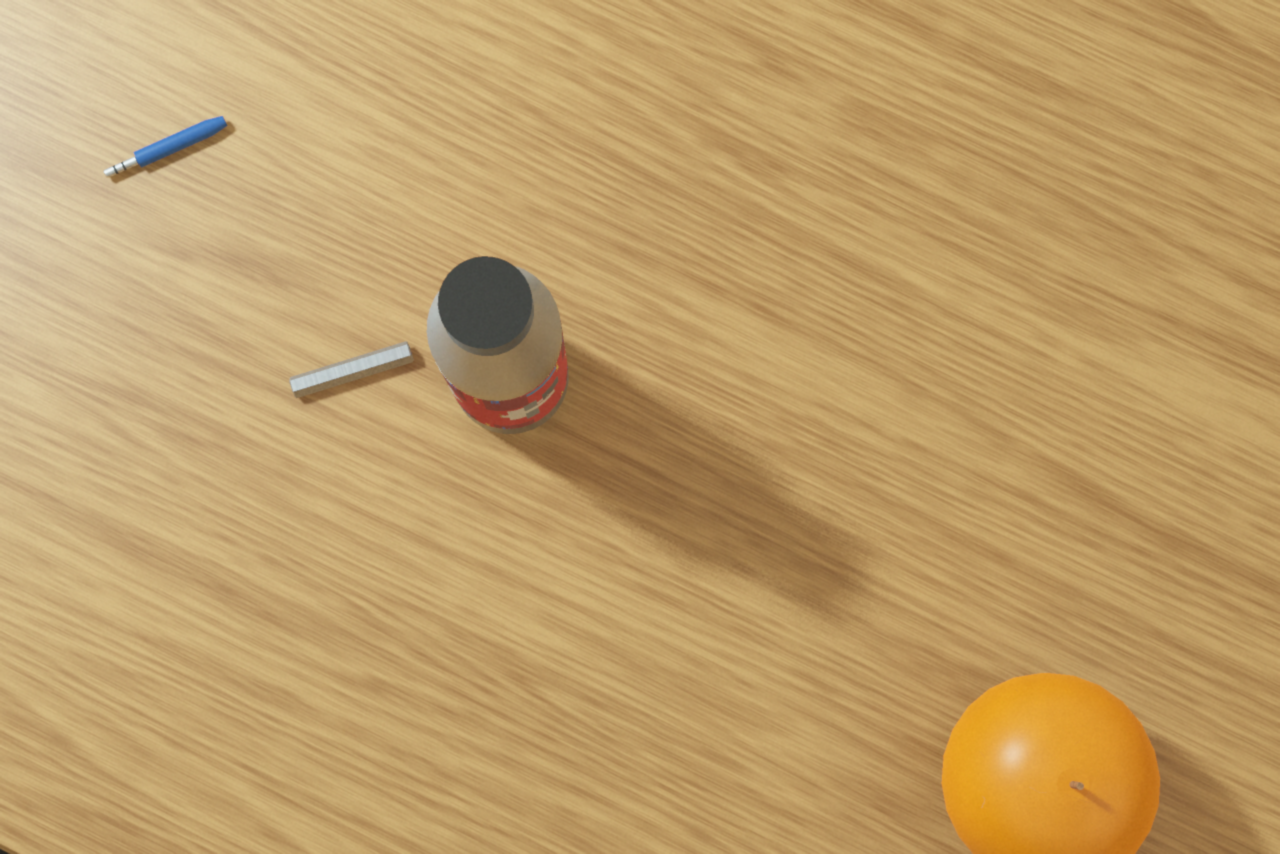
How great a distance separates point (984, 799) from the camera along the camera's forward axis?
0.658 metres

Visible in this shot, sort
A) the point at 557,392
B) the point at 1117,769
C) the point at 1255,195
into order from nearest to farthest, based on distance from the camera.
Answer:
1. the point at 1117,769
2. the point at 557,392
3. the point at 1255,195

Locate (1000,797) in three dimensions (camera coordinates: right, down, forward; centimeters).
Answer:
(12.4, 12.8, 65.3)

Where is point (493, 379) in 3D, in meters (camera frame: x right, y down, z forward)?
(-0.049, -0.016, 0.629)

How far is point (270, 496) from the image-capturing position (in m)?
0.730

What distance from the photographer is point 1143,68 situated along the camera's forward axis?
0.758 metres

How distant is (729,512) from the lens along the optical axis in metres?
0.731

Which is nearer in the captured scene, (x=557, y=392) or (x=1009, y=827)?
(x=1009, y=827)

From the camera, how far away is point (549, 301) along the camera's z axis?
63.7 centimetres

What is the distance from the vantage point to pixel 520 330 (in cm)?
59.8

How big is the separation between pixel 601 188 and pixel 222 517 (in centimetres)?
19.6

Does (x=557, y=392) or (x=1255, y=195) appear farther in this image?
(x=1255, y=195)

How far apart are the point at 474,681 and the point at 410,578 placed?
0.046 metres

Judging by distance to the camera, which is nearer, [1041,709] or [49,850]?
[1041,709]

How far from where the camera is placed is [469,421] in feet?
2.411

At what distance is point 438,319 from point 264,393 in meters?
0.137

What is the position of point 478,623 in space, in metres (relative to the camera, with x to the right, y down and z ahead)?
(-0.062, 0.075, 0.724)

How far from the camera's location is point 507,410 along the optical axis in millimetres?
674

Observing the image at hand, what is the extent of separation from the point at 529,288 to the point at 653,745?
0.207 metres

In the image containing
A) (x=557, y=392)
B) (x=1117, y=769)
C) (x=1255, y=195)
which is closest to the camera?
(x=1117, y=769)

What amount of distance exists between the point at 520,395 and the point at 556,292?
0.332ft

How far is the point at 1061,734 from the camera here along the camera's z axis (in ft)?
2.142

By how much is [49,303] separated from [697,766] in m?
0.309
